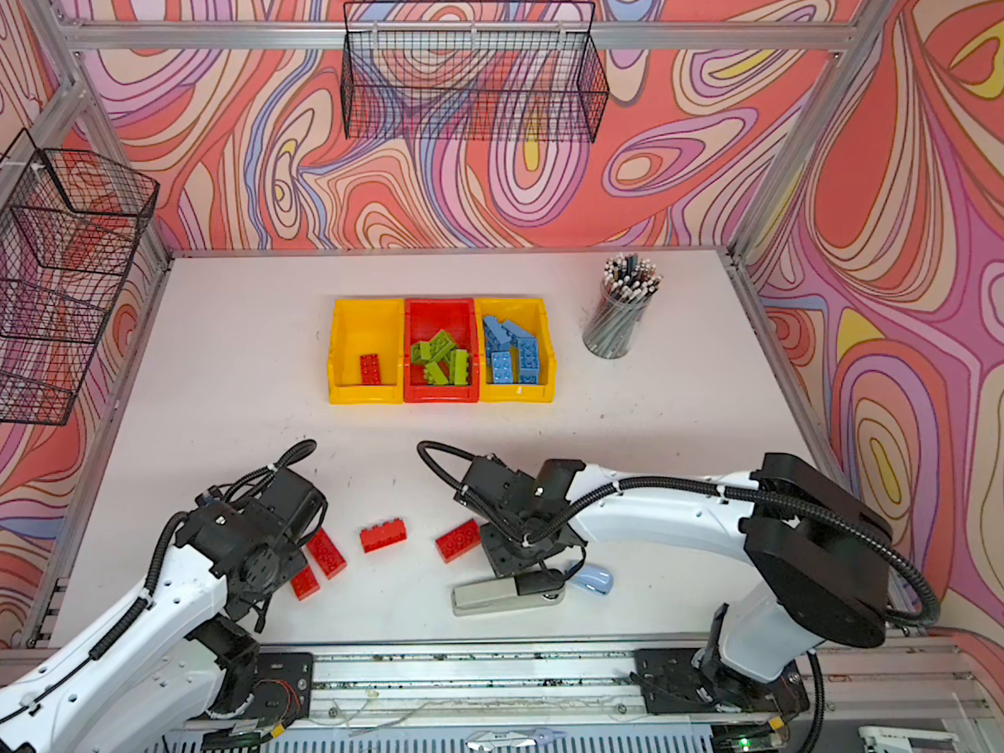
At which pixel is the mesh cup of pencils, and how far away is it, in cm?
(630, 279), 95.3 cm
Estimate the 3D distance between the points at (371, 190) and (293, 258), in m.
0.229
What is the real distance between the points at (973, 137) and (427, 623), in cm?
92.0
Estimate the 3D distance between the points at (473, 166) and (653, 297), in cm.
40.9
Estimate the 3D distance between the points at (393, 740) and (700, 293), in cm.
92.9
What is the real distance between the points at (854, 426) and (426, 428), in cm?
67.7
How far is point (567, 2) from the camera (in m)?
0.934
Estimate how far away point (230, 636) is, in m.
0.663
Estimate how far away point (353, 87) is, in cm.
96.2
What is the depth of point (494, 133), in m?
1.099
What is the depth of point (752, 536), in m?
0.455
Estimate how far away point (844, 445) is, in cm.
98.4
